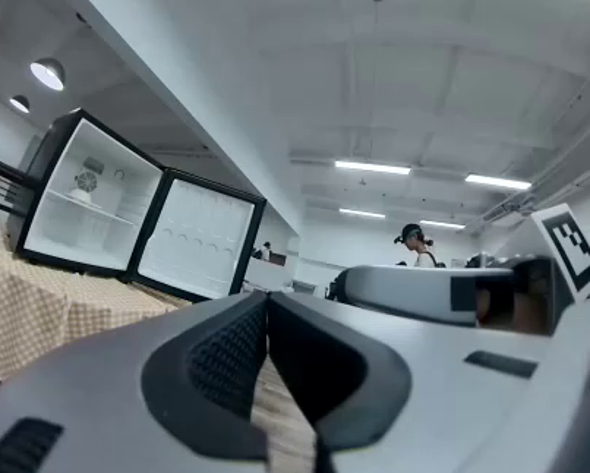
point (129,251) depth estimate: 0.7 m
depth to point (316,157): 4.8 m
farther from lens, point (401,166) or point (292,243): point (292,243)
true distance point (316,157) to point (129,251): 4.6 m
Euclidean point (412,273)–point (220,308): 0.1 m
